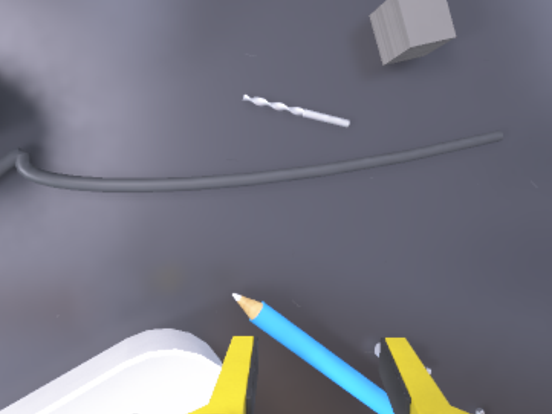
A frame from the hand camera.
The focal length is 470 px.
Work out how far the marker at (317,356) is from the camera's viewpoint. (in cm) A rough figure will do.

24 centimeters.

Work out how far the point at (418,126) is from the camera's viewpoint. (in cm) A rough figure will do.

27 centimeters.

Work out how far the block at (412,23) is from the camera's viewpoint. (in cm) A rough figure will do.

24 centimeters.

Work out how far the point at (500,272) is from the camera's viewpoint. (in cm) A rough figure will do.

29 centimeters.

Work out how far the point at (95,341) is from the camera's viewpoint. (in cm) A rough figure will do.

22 centimeters.

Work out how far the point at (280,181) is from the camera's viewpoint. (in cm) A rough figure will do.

24 centimeters.

